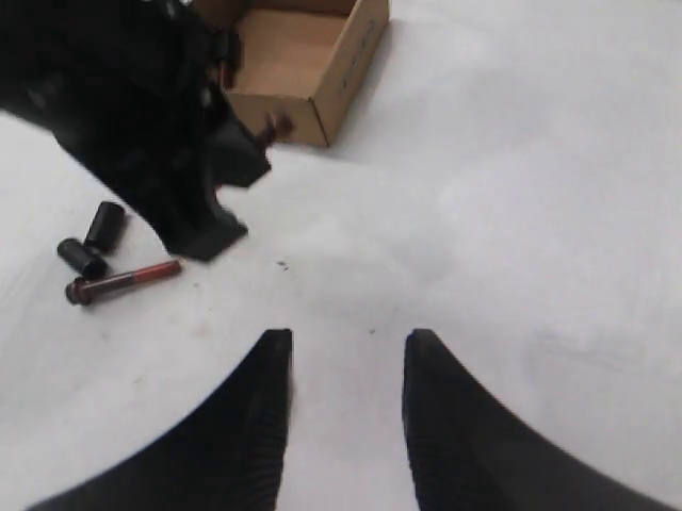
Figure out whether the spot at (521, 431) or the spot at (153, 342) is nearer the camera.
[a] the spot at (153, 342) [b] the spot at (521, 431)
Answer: b
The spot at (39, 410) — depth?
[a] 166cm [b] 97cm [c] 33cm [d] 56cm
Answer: c
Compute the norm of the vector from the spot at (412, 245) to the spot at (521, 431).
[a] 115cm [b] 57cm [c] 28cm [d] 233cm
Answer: c
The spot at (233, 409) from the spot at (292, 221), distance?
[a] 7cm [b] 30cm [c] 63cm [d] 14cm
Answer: b
